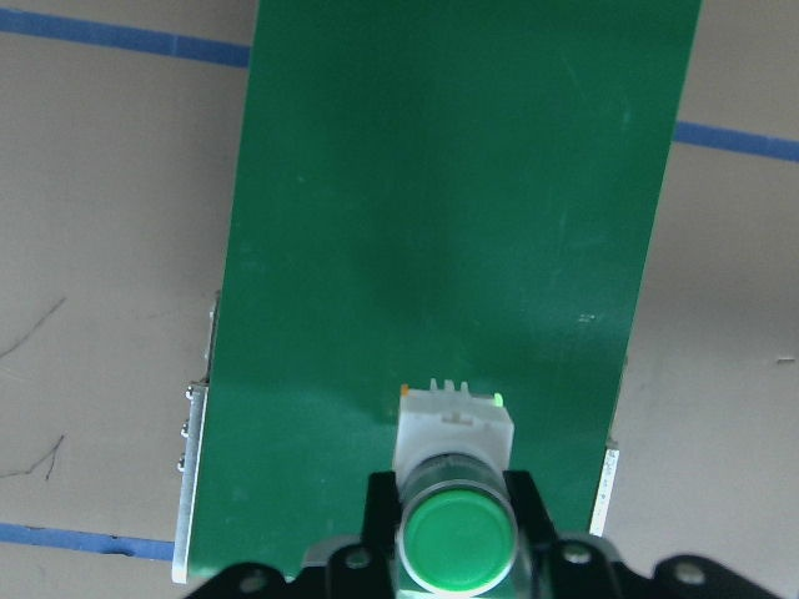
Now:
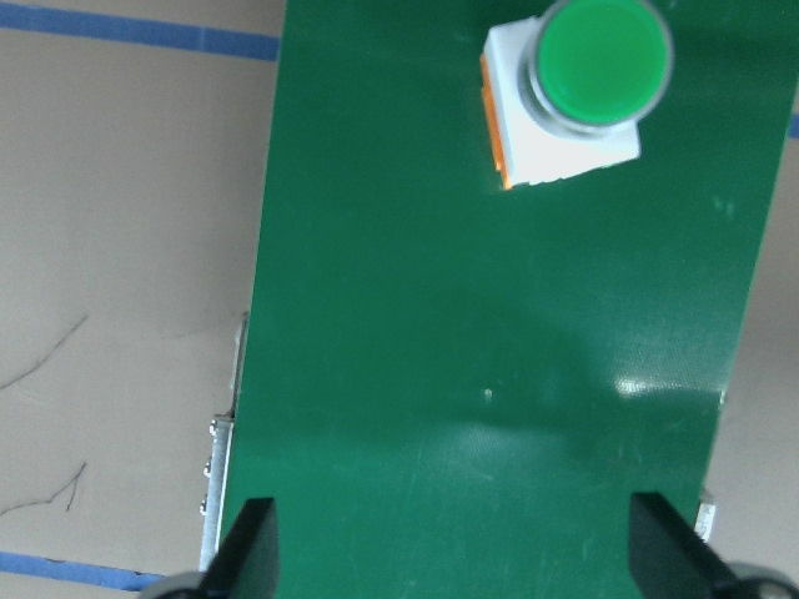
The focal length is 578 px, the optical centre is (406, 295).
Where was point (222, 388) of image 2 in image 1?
[194, 364]
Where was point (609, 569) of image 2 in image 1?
hidden
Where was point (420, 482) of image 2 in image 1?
[372, 434]
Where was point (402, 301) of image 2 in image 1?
[356, 278]
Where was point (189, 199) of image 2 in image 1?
[162, 190]
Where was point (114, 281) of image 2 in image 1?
[91, 265]
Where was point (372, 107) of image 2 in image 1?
[330, 112]
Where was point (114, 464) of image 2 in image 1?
[91, 436]
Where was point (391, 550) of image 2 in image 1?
[348, 494]
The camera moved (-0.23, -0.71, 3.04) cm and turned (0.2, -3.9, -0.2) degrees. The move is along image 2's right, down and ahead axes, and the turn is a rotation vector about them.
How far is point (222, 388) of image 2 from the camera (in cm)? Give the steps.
In image 1: (194, 364)
Lens distortion: small
Corrected for the turn = (194, 364) rotated by (-0.2, 3.9, 0.2) degrees = (237, 364)
Parallax in y = 364 - 388 = -24 px
Pixels from centre = 364 - 295 = 69 px
Depth = (focal length · move down - pixels from centre · move ahead) / parallax = (578 · (-0.71) - 69 · 3.04) / (-24) = (-410.38 - 209.76) / (-24) = -620.14 / (-24) = 25.8 cm
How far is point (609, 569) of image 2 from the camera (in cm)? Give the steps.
In image 1: hidden, so can't triangulate
Depth by eye ≈ 18.4 cm
